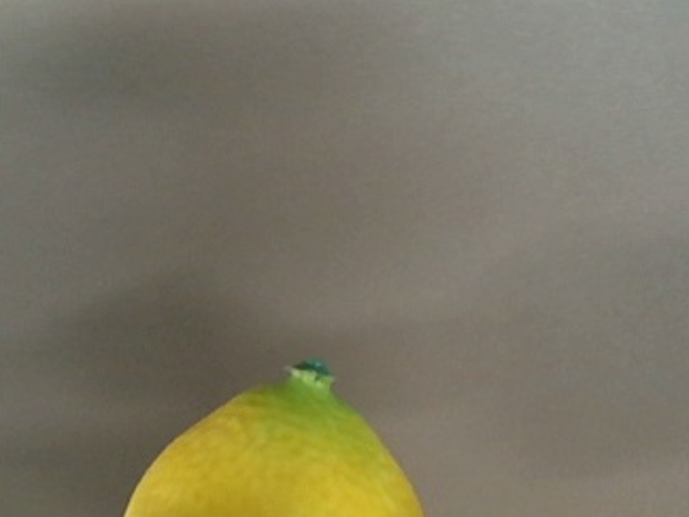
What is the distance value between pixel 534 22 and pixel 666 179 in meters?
0.062

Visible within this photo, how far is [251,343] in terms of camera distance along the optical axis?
0.902ft

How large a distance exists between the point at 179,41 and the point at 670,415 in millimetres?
198

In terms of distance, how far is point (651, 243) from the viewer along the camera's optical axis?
0.838 feet

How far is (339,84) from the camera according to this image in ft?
0.805

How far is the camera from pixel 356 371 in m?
0.275

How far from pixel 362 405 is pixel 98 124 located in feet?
0.411

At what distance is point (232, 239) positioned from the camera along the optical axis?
0.263 meters

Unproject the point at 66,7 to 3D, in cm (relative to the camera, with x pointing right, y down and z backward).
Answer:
(-8.2, -7.3, -24.2)

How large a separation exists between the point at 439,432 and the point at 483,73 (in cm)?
12.0

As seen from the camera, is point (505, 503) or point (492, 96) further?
point (505, 503)

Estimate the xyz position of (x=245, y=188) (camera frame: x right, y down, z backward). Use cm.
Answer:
(-3.1, -2.2, -25.7)

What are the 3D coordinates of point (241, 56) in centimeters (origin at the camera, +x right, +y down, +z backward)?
(-3.0, -5.9, -24.4)

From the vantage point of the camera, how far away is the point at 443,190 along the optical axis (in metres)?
0.254

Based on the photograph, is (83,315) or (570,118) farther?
(83,315)

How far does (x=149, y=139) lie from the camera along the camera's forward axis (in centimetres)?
25.4

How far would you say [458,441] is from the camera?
0.925 feet

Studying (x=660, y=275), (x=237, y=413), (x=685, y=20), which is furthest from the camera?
(x=660, y=275)

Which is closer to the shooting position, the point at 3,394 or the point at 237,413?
the point at 237,413

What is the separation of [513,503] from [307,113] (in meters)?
0.153

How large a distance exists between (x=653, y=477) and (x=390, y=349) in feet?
0.337

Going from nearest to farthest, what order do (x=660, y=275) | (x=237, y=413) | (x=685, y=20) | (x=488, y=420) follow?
(x=237, y=413), (x=685, y=20), (x=660, y=275), (x=488, y=420)

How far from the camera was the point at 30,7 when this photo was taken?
9.56 inches
